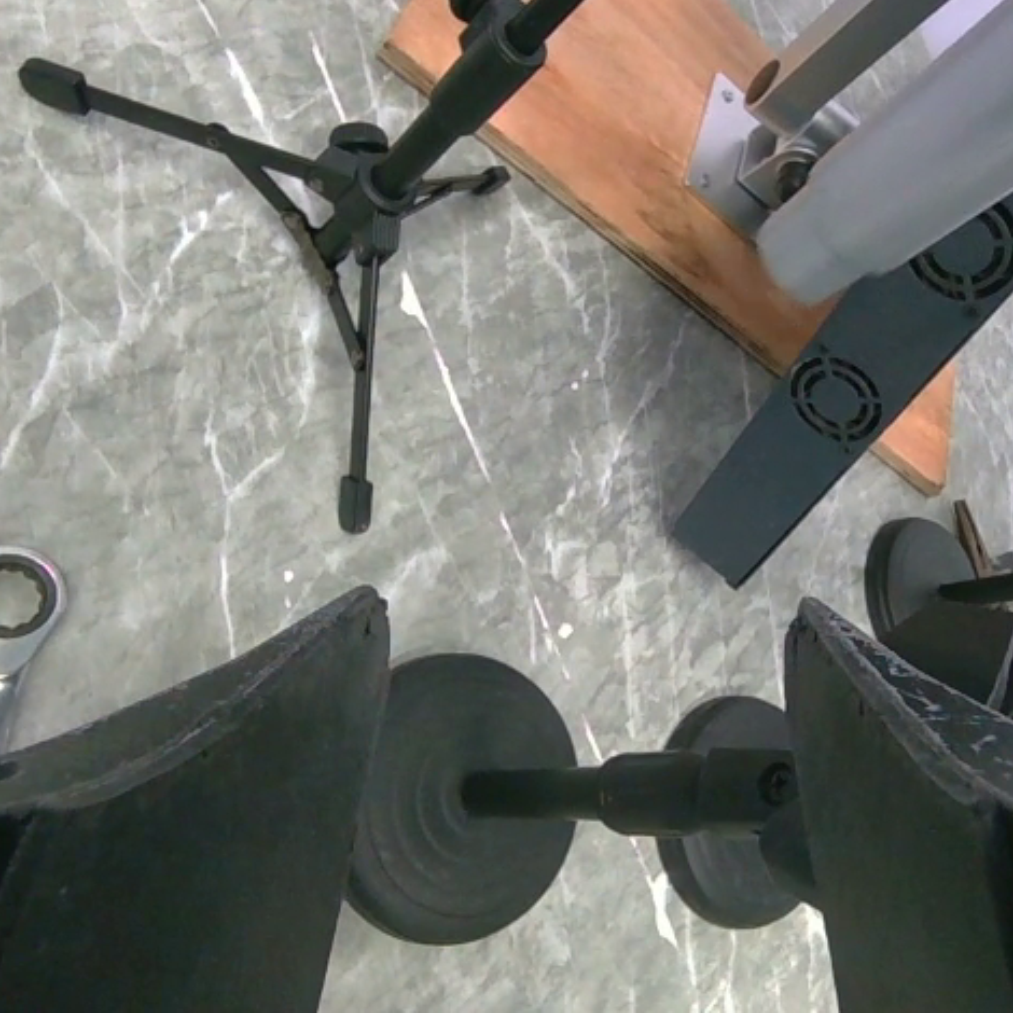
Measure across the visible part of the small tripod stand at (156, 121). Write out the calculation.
Actual span ≈ 14.2 cm
Edges: (24, 65), (399, 224)
Span in pixels = √((399 - 24)² + (224 - 65)²) = 407 px
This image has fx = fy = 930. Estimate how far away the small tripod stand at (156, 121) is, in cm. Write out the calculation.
Distance from the camera = focal length × actual span / span in pixels = 930 × 14.2 / 407 = 32.4 cm
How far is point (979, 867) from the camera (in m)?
0.068
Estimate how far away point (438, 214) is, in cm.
43.4
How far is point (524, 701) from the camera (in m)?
0.387
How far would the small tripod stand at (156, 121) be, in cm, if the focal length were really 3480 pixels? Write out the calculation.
Distance from the camera = focal length × actual span / span in pixels = 3480 × 14.2 / 407 = 121.4 cm
